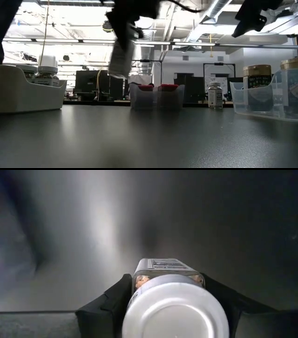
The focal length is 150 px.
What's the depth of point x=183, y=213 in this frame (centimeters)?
23.8 centimeters
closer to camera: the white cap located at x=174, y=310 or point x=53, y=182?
the white cap located at x=174, y=310
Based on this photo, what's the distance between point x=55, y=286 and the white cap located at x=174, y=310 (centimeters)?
25.1 centimeters
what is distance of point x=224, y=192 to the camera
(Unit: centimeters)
23.6 centimeters
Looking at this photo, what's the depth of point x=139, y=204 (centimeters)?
22.9 centimeters
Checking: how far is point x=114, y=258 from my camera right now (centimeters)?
24.5 centimeters
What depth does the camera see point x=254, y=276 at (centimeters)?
27.7 centimeters
